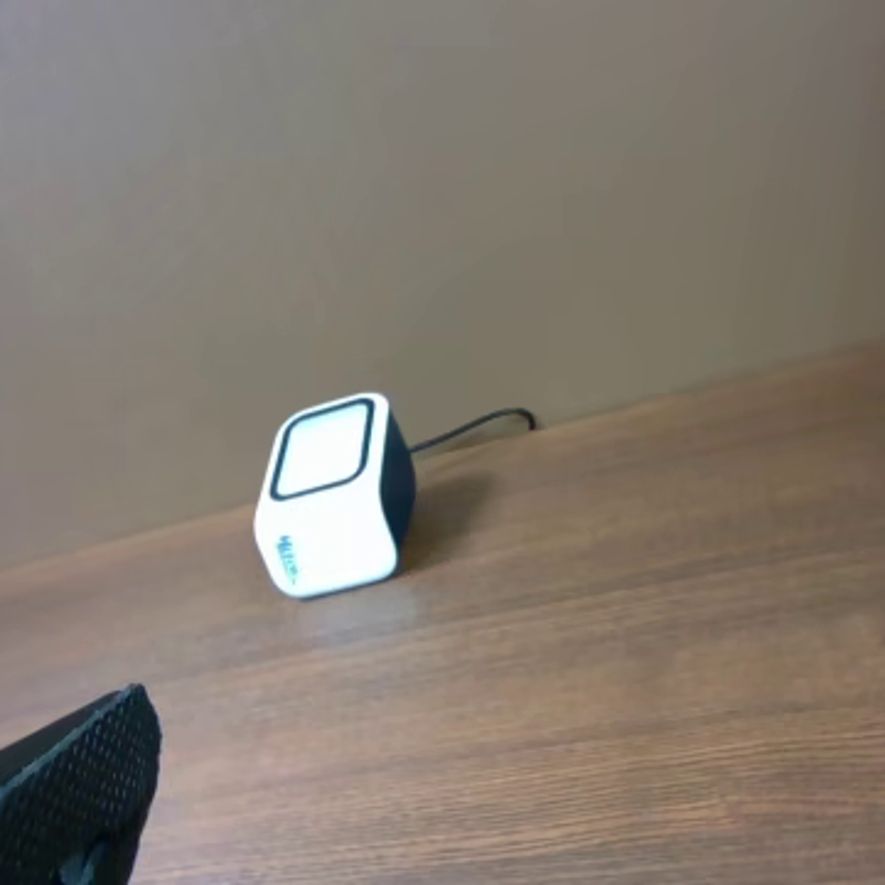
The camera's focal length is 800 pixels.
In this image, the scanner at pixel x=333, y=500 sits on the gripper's left.
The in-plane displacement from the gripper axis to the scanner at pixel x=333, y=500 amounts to 13 cm to the left and 17 cm down.
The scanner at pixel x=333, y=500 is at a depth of 50 cm.
